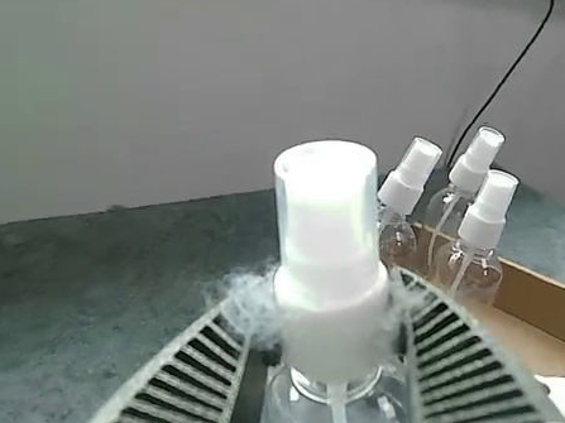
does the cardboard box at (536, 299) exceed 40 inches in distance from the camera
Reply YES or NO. NO
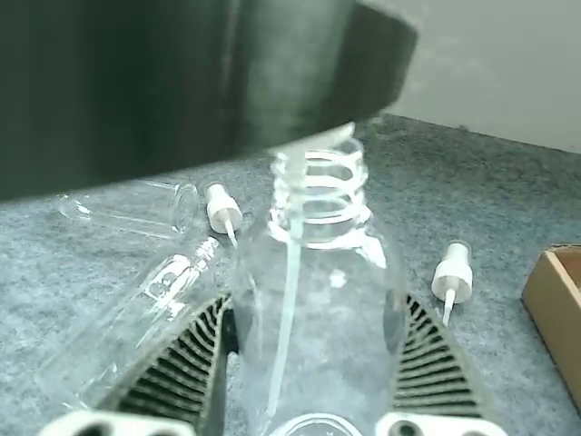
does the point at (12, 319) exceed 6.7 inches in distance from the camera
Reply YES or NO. YES
